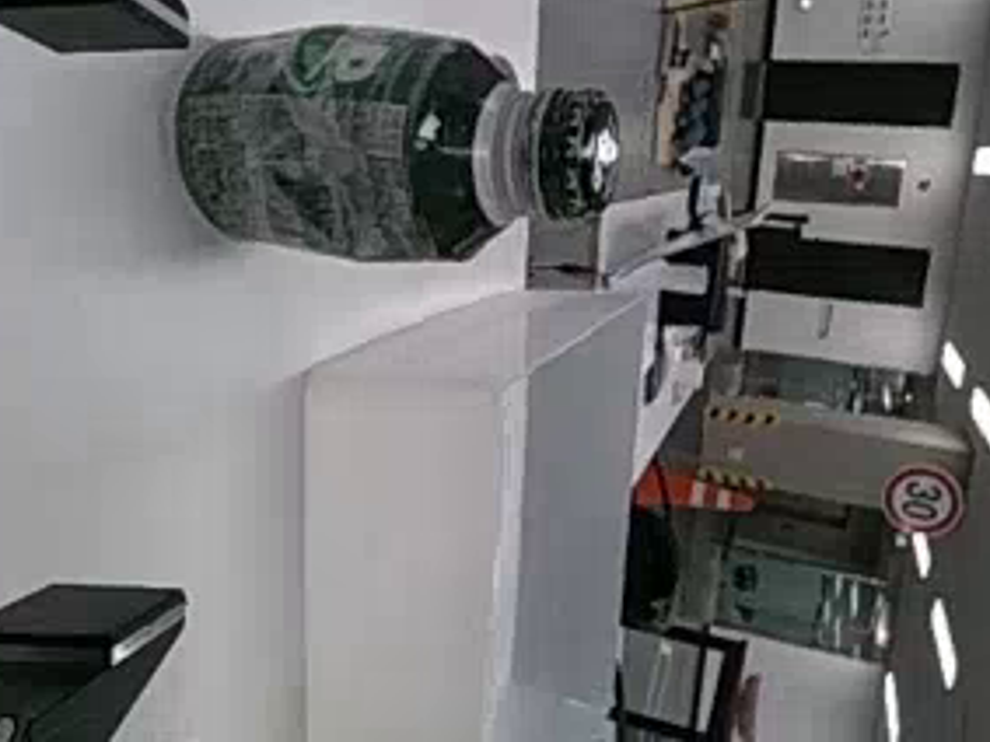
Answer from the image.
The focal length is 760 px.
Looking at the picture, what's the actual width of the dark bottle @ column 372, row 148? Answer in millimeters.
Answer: About 65 millimeters
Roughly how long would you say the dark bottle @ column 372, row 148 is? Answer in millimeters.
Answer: About 130 millimeters
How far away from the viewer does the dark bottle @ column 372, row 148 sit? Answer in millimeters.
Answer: About 208 millimeters
